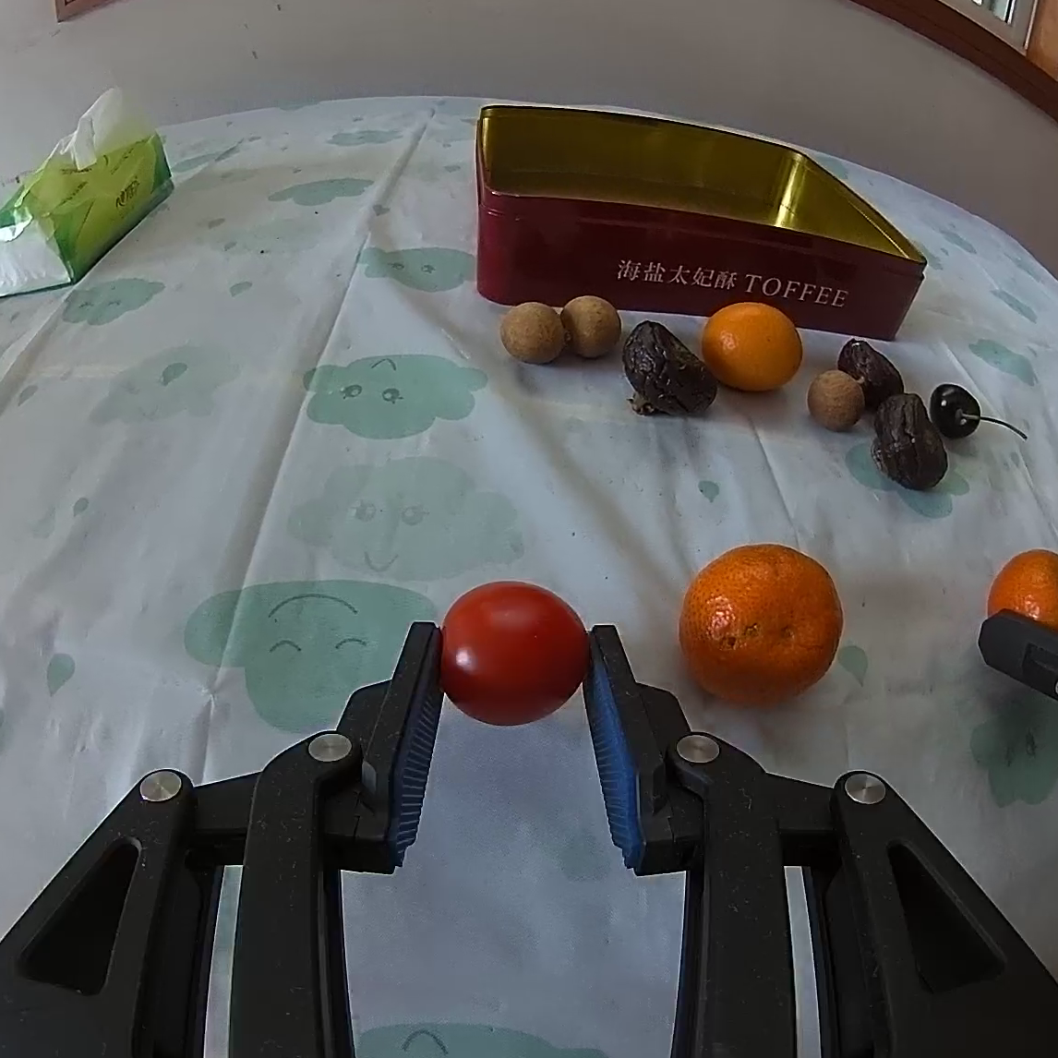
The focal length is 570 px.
Q1. Suppose the green tissue pack at (104, 173) is pushed on its left side, camera view. Does it slide toward the smaller orange at (751, 343)?
A1. yes

Q2. Taking horizontal pixel position as a number rising toward the right, does the green tissue pack at (104, 173) score lower than the smaller orange at (751, 343)?
A2. yes

Q3. If this photo were turned upside down, which would then appear lower in it: the red tomato at (515, 648) or the smaller orange at (751, 343)?
A3. the smaller orange

Q4. If both were the same real size, which would look smaller in the photo: the smaller orange at (751, 343) or the red tomato at (515, 648)?
A4. the smaller orange

Q5. If a depth image from this camera shows near things brighter, would the red tomato at (515, 648) appear brighter than the smaller orange at (751, 343)?
A5. yes

Q6. If I want to set a napkin beside the red tomato at (515, 648) on the side away from the dark cherry at (956, 414), which side of the red tomato at (515, 648) is that in the image, right or left?
A6. left

